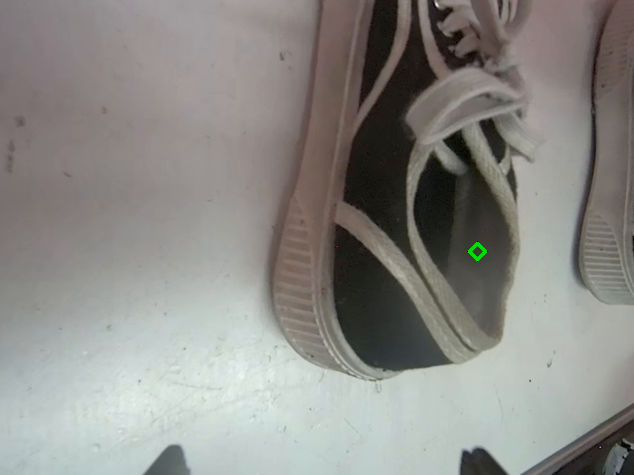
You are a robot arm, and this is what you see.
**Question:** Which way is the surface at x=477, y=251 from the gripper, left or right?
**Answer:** right

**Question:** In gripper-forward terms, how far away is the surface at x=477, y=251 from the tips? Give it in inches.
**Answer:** 3.5

